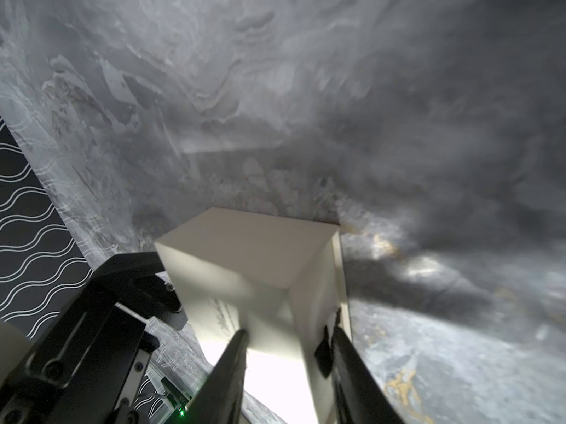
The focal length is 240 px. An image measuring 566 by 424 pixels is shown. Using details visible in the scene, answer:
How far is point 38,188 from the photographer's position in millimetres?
506

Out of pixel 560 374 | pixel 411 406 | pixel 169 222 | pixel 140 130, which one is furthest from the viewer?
pixel 169 222

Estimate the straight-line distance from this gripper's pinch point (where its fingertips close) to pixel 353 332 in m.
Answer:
0.04

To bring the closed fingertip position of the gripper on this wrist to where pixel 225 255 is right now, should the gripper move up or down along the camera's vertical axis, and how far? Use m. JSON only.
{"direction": "up", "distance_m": 0.033}

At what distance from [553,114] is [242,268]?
0.09m

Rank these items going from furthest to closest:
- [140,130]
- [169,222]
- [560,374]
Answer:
[169,222] → [140,130] → [560,374]

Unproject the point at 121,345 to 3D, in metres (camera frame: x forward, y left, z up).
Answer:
(0.175, 0.115, -0.088)

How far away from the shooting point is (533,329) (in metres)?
0.07

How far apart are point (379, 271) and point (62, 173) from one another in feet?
1.31

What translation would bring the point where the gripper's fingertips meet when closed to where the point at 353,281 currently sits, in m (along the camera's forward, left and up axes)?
(0.005, -0.026, 0.021)

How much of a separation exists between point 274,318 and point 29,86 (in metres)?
0.33

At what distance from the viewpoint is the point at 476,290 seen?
0.238ft

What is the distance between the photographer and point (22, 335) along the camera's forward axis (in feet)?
0.45

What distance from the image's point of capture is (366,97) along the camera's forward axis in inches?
2.76

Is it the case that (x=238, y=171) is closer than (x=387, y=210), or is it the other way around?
(x=387, y=210)

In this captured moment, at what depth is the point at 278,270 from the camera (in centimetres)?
7.9

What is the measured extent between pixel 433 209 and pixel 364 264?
0.109 feet

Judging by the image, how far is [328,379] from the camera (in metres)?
0.10

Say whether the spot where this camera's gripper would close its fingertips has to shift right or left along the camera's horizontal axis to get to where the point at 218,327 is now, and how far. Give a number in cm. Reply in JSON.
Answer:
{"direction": "left", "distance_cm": 3.3}

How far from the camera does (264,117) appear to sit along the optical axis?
95 mm

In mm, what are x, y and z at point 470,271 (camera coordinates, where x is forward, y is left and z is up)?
(72, -58, -17)

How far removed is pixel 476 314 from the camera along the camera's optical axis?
2.97 inches

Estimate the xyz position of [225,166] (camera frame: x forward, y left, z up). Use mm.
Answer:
(119, 29, 21)

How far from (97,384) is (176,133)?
5.97 inches

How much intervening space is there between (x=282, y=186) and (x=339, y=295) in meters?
0.05

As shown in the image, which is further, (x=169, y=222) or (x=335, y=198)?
(x=169, y=222)

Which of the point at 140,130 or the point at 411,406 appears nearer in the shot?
the point at 411,406
